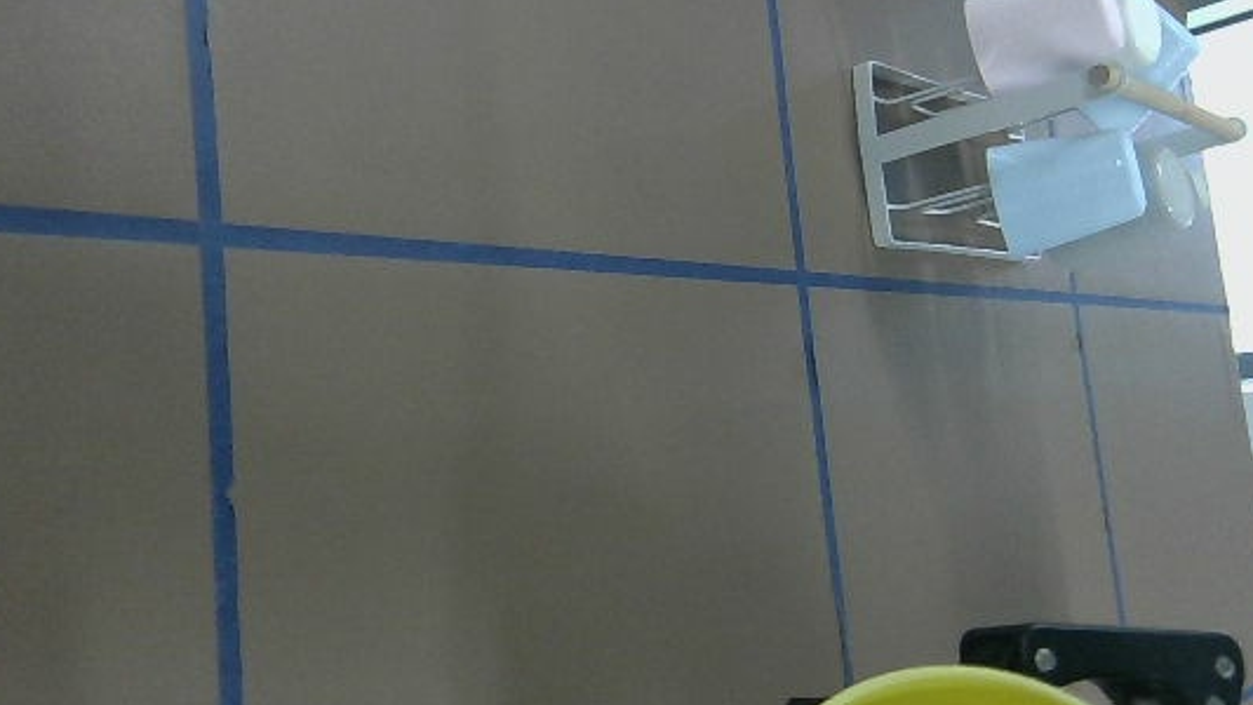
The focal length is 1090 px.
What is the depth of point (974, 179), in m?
0.89
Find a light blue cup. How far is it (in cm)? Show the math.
Pixel: (1066, 191)
Edge pixels: (1055, 139), (1080, 239)
Apparent size = √((1080 − 1055)² + (239 − 139)²) = 103 px
True size ≈ 6.5 cm
Distance = focal length × true size ÷ apparent size = 1090 × 6.5 ÷ 103 = 68.8 cm
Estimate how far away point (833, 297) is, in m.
0.73
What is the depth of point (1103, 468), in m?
0.96
